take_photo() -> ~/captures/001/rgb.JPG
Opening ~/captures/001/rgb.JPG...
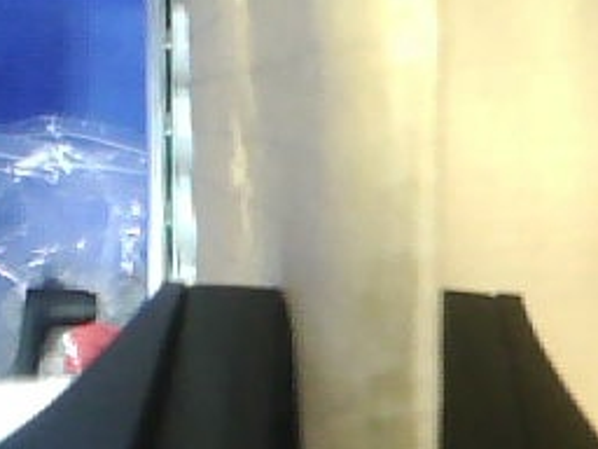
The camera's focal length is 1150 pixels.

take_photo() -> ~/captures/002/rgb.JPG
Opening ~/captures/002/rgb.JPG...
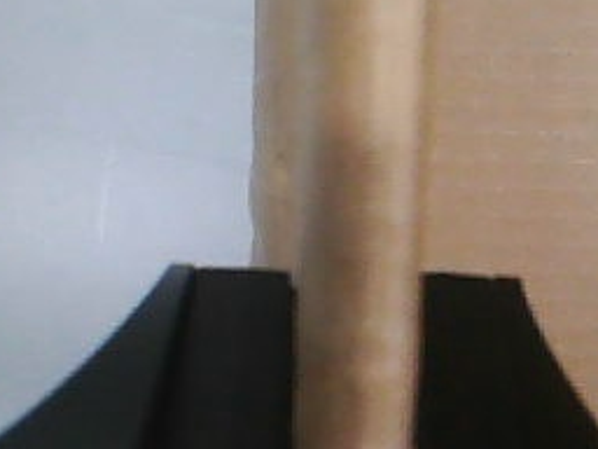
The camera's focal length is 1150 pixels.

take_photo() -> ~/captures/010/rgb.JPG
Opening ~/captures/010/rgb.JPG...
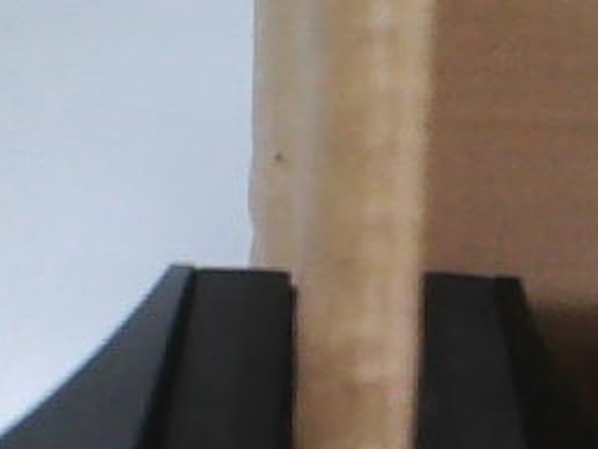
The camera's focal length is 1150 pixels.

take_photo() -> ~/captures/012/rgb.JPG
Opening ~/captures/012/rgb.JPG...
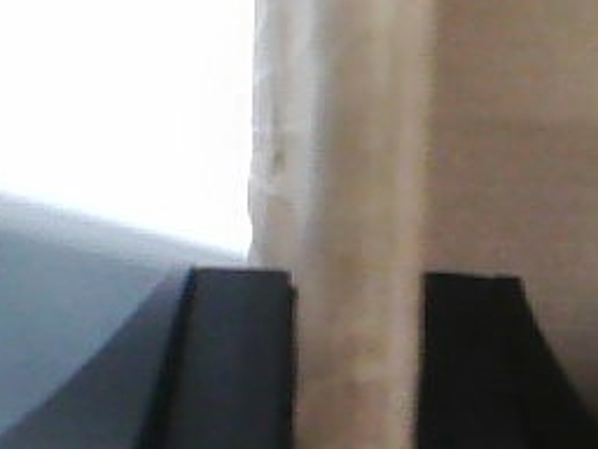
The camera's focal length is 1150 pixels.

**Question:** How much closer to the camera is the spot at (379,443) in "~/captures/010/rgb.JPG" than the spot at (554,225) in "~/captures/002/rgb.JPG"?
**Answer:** 8.4 inches

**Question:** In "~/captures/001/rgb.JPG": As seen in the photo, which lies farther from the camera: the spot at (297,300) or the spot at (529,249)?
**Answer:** The spot at (529,249)

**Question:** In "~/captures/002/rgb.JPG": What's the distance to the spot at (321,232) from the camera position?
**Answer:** 3.9 inches

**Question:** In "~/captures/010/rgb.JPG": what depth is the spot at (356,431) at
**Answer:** 3.6 inches

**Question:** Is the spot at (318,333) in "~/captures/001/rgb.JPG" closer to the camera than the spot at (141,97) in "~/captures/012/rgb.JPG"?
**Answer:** Yes

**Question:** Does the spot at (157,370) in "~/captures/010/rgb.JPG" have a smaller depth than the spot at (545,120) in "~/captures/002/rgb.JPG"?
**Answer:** Yes

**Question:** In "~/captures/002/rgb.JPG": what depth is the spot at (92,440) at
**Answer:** 3.4 inches

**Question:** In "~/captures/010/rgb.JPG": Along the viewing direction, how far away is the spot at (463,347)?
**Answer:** 4.0 inches

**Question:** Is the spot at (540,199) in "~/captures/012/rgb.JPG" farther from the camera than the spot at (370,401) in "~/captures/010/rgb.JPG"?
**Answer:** Yes

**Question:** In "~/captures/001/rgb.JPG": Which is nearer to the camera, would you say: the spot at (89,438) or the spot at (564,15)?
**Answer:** The spot at (89,438)

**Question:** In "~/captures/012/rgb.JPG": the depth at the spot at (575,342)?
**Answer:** 11.8 inches

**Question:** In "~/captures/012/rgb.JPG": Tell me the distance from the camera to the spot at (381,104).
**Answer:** 3.3 inches

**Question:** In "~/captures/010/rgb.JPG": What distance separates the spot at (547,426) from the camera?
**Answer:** 3.7 inches

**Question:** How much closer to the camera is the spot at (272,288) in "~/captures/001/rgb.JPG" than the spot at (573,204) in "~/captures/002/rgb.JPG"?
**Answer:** 7.4 inches

